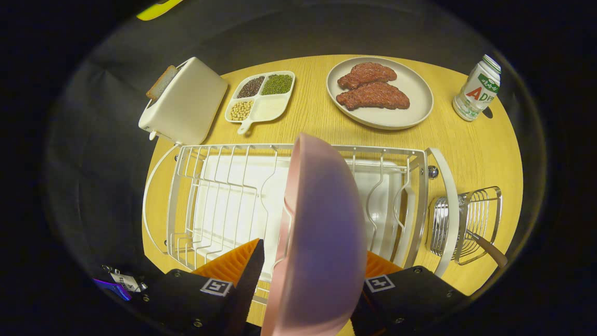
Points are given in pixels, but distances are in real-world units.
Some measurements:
[request] Please give distance of the spot at pixel <389, 158> from the spot at pixel <407, 134>. Round it. Reply in plain English.
[reply] Estimated: 7 cm.
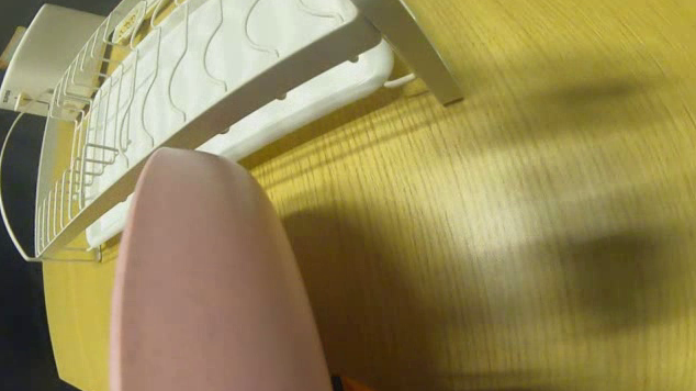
[request] Please give distance of the spot at pixel <282, 149> from the spot at pixel <323, 294>. Round it. Reply in plain English.
[reply] Estimated: 10 cm.
